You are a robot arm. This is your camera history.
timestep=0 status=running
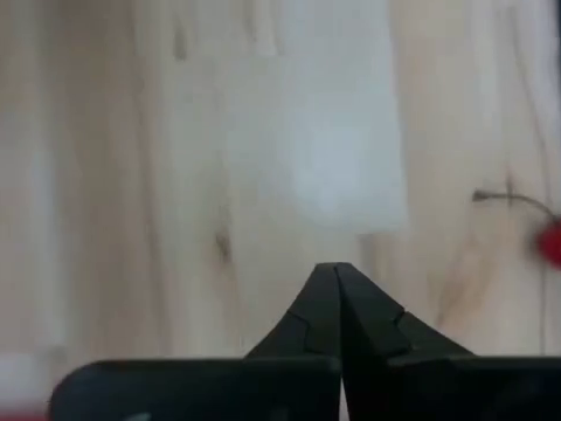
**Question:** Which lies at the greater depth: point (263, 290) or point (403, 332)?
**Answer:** point (263, 290)

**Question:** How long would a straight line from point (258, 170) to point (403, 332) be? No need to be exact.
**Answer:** 9 cm

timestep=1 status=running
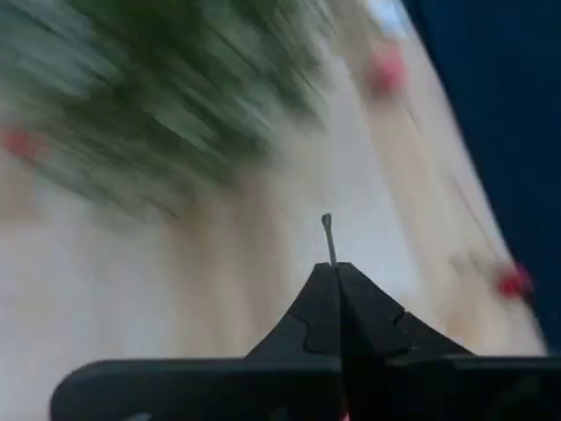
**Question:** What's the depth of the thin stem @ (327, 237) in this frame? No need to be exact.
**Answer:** 29 cm

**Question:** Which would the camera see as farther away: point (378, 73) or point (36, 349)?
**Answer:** point (378, 73)

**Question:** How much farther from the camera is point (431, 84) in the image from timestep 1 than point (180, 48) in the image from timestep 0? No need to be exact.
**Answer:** 19 cm

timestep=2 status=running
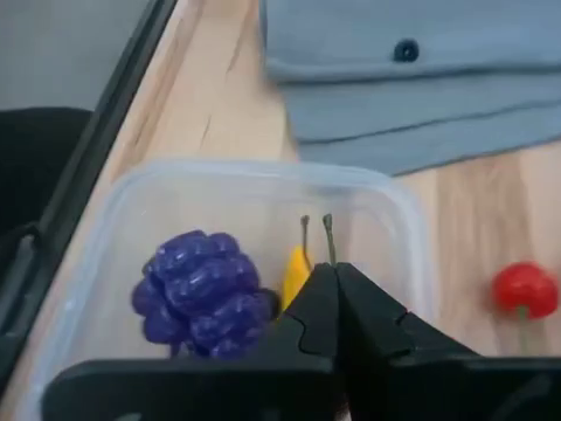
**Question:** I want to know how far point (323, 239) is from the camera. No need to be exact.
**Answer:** 18 cm

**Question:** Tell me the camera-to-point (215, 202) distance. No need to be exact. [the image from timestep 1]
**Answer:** 30 cm

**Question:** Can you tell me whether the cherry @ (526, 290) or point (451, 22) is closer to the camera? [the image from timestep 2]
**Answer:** the cherry @ (526, 290)

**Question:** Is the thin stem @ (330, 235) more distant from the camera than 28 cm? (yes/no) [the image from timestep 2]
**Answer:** no

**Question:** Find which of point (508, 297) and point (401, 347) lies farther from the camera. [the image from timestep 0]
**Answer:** point (508, 297)

